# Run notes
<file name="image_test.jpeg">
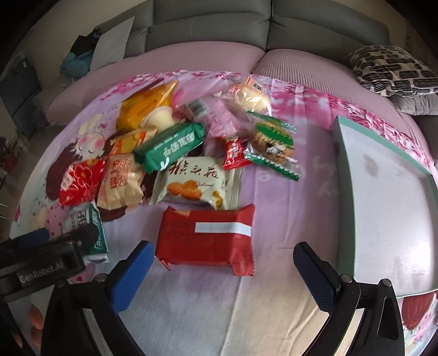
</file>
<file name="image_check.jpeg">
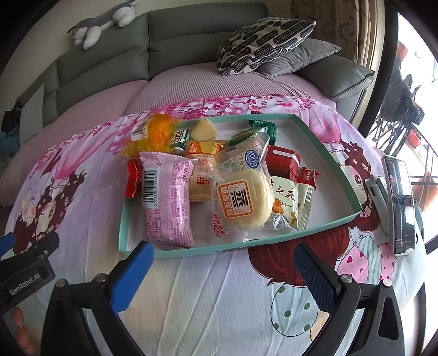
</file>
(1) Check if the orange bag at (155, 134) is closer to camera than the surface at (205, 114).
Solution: yes
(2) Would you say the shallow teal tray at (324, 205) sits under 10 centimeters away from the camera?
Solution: no
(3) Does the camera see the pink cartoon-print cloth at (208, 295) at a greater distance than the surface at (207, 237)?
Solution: no
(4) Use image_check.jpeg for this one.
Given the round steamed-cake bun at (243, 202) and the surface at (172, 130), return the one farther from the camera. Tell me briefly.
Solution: The surface at (172, 130) is deeper.
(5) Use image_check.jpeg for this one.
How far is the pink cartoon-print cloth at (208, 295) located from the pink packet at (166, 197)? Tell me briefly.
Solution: roughly 11 centimeters
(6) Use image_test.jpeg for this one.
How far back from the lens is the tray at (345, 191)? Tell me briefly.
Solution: Roughly 14 centimeters from the viewpoint.
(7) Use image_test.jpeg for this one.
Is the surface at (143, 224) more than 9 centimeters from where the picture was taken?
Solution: yes
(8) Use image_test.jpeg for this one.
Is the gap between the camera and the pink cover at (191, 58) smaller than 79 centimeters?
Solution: yes
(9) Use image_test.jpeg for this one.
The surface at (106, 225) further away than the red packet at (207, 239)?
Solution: yes
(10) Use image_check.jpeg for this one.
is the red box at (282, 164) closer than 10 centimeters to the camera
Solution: no
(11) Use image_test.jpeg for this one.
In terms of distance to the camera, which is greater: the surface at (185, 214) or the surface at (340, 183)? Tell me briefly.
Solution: The surface at (340, 183) is the more distant one.
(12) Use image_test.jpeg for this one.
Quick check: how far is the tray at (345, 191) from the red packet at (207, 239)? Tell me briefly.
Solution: Looks like 14 centimeters.
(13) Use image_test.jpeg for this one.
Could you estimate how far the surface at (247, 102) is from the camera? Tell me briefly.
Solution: Roughly 19 centimeters from the viewpoint.
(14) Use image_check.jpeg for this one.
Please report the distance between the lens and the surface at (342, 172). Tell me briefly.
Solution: 20 centimeters or so.
